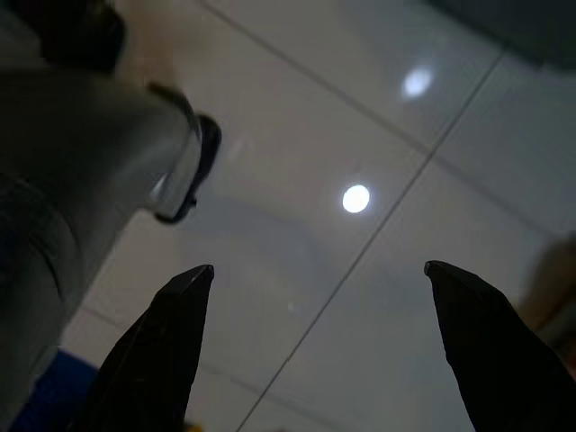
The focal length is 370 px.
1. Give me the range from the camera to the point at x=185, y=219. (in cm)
56.8 centimeters or so.
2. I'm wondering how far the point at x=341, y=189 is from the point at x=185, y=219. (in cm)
approx 24.8 centimeters
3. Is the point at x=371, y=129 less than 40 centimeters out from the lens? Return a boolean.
False
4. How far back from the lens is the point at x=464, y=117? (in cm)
54.9 centimeters or so.
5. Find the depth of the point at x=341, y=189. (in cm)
Close to 57.5 centimeters.
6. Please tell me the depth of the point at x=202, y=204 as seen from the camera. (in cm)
Depth: 56.6 centimeters.
